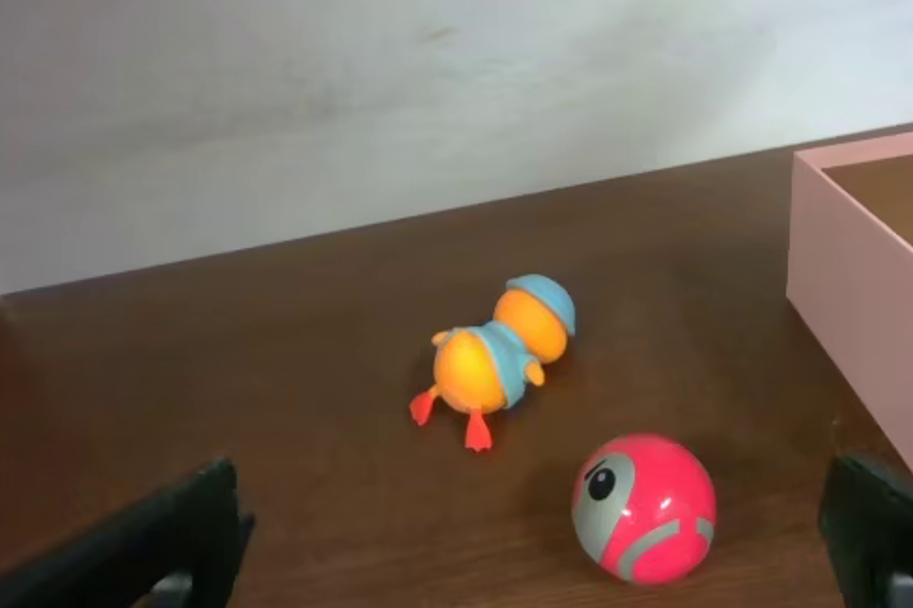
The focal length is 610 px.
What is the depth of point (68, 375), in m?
0.477
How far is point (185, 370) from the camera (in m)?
0.457
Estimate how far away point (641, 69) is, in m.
0.578
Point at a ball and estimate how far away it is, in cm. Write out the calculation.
Position in the image: (643, 506)
Edges: (574, 510), (714, 510)
Size in pixels = 714 - 574 = 140 px
True size: about 5.4 cm
Distance from the camera = focal length * true size / size in pixels = 610 * 5.4 / 140 = 23.5 cm
